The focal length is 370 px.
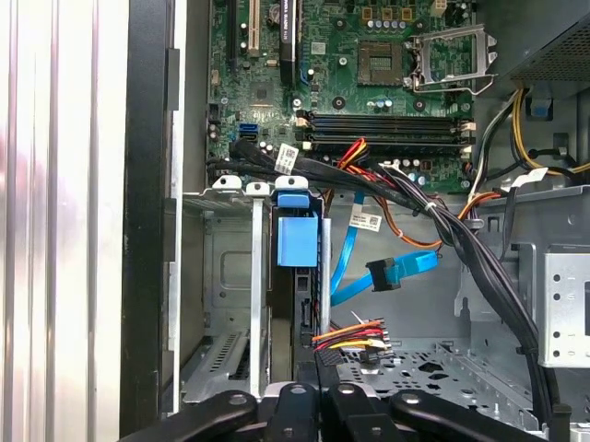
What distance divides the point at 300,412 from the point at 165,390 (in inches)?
4.23

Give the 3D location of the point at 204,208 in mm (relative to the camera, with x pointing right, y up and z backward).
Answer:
(-76, 14, -313)

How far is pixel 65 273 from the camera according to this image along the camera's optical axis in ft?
1.148

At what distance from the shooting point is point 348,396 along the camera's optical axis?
0.113 metres

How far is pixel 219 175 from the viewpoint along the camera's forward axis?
328mm

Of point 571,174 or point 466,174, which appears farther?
point 466,174

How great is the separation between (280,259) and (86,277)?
9.85 inches

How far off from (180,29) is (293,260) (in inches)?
5.20

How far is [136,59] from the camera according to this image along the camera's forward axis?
178mm

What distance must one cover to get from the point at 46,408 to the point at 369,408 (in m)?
0.377

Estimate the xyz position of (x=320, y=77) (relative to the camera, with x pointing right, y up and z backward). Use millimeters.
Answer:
(26, 137, -338)

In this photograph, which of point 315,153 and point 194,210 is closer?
point 194,210

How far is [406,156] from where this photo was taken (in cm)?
33.5

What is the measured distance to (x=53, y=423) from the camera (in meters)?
0.350

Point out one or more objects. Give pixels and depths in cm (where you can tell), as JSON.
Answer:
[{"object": "disk", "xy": [297, 242], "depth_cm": 19.4}, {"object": "perforated case floor", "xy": [432, 365], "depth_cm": 30.8}, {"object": "blue cable", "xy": [388, 273]}]

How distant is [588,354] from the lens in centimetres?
19.1

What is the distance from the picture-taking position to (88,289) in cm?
34.9

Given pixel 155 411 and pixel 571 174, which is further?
pixel 571 174
